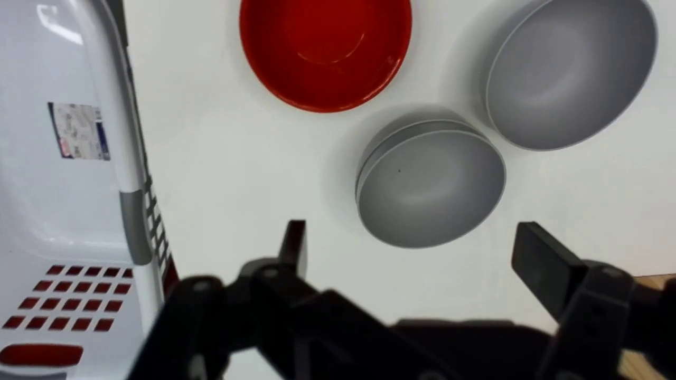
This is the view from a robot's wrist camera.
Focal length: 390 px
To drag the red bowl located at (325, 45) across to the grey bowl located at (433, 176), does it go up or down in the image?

down

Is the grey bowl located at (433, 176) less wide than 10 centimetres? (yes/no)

no

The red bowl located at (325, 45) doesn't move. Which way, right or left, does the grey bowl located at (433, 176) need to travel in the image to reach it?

left

